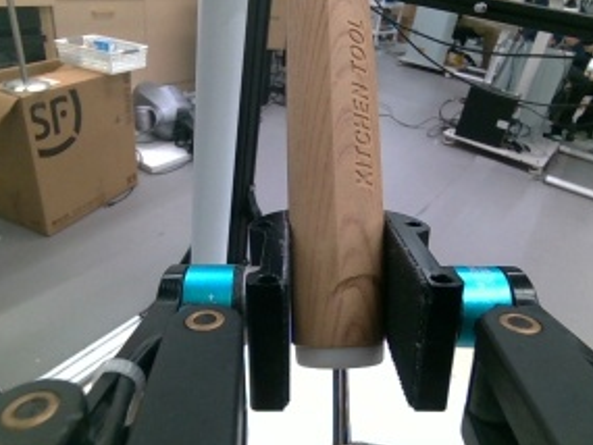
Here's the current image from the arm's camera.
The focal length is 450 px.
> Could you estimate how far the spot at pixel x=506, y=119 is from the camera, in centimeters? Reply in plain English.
The z-distance from the camera to the spot at pixel x=506, y=119 is 288.2 centimeters.
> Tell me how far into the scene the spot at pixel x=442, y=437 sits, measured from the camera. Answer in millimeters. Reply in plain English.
From the lens, the spot at pixel x=442, y=437 is about 465 millimeters away.
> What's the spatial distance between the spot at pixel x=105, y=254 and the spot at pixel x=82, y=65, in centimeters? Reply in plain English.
distance from the spot at pixel x=105, y=254 to the spot at pixel x=82, y=65 is roughly 73.1 centimeters
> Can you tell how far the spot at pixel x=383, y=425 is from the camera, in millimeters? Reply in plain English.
The spot at pixel x=383, y=425 appears at a camera distance of 468 millimeters.
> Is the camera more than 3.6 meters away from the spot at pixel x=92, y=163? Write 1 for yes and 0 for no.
0
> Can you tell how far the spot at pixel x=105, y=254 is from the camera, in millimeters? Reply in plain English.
From where the picture was taken, the spot at pixel x=105, y=254 is about 1612 millimeters away.
